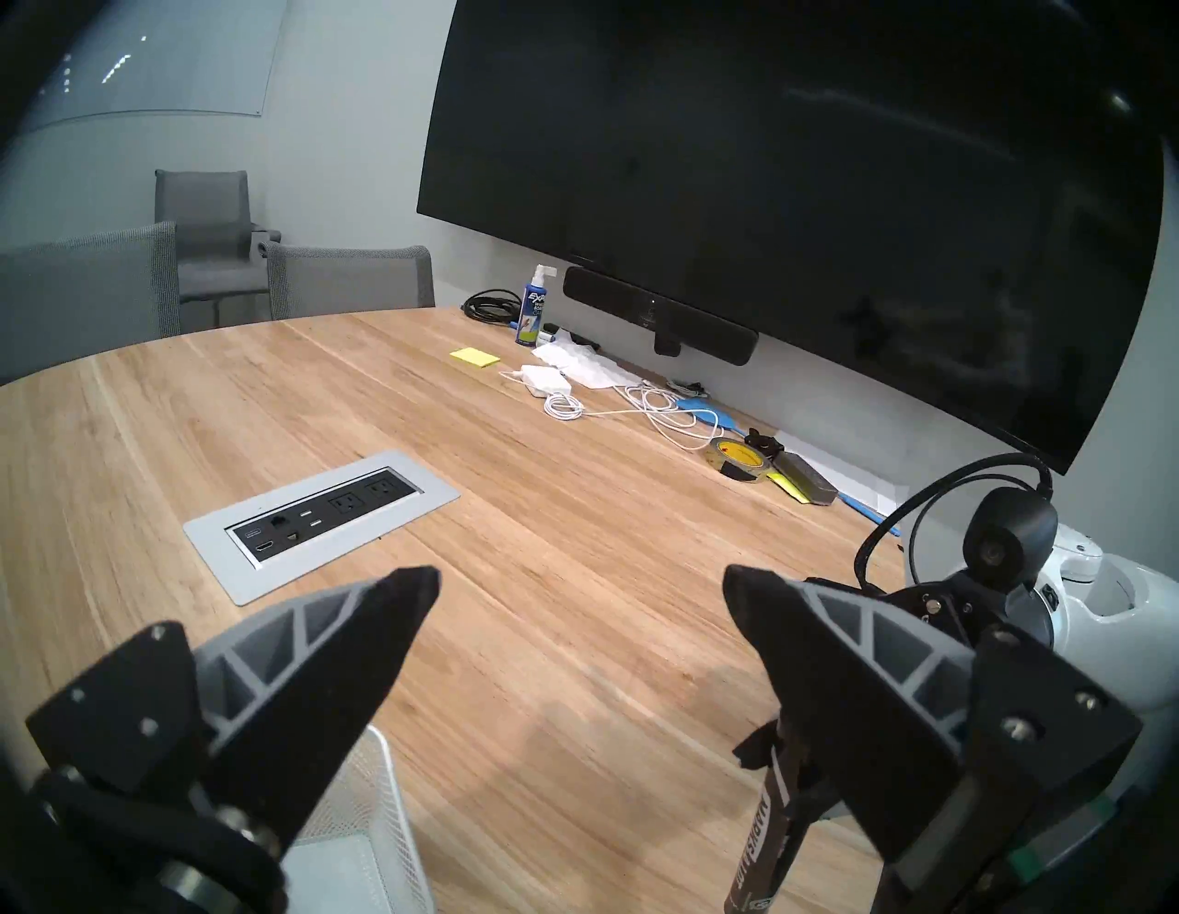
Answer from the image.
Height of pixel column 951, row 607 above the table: 0.23m
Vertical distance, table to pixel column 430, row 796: 0.00m
